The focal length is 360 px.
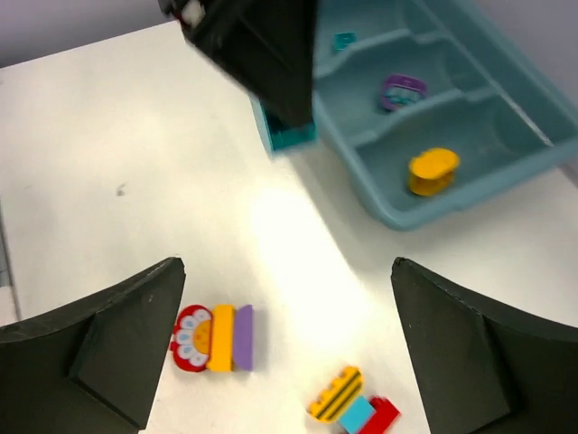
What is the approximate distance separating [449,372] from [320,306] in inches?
12.12

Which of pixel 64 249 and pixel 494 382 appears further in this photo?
pixel 64 249

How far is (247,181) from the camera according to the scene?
462mm

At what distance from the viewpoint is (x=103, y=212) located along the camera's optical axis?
434mm

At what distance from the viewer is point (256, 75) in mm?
184

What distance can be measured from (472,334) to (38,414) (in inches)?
3.65

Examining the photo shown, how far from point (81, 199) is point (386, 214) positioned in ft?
1.200

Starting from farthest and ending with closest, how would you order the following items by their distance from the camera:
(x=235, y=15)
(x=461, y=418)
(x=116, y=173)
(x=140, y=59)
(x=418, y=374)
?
(x=140, y=59)
(x=116, y=173)
(x=235, y=15)
(x=418, y=374)
(x=461, y=418)

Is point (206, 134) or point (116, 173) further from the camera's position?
point (206, 134)

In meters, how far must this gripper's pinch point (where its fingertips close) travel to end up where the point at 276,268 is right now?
0.268

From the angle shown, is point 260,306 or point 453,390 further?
point 260,306

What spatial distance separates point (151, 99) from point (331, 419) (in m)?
0.468

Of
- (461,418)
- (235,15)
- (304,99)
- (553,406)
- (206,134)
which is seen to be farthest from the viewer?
(206,134)

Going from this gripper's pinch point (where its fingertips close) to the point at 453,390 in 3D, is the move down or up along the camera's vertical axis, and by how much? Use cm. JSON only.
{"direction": "down", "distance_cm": 2.5}

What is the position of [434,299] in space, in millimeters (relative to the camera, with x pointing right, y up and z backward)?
(44, -25, -104)

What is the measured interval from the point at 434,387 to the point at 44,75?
638mm

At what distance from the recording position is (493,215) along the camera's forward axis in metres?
0.457

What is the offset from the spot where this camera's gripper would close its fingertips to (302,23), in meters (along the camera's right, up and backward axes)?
(0.008, 0.117, -0.028)

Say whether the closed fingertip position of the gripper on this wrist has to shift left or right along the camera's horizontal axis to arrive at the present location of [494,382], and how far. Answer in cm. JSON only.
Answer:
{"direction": "right", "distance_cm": 4.4}

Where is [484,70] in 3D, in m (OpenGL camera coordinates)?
(0.278, 0.203, -0.492)

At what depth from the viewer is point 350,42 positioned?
0.551 metres

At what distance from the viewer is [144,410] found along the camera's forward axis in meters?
0.111

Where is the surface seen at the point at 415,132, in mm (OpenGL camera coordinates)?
(171, 109, -465)

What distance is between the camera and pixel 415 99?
1.595ft

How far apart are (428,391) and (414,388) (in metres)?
0.298

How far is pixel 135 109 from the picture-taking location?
0.504 m

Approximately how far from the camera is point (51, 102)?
1.652 ft
